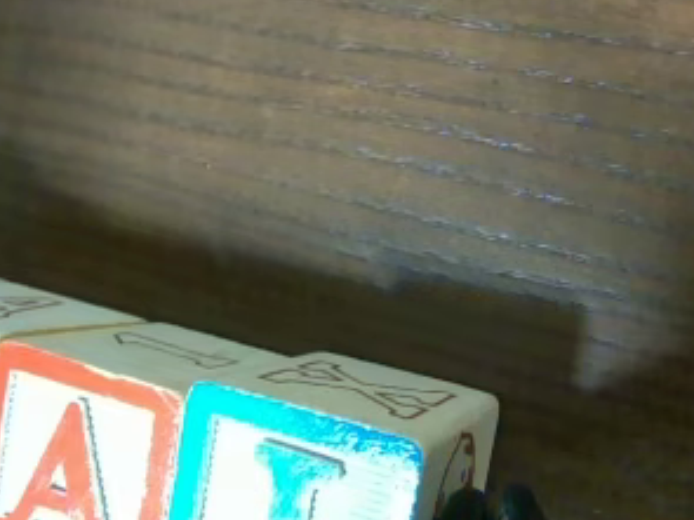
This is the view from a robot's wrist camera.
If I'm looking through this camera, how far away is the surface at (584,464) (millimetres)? 101 millimetres.
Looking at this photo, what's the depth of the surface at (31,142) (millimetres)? 144 millimetres.
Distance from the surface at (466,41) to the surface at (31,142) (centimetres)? 8.1 centimetres.
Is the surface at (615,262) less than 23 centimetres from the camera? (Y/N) Y.
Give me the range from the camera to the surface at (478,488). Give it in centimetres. 10.1 centimetres.
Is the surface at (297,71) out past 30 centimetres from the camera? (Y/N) N.
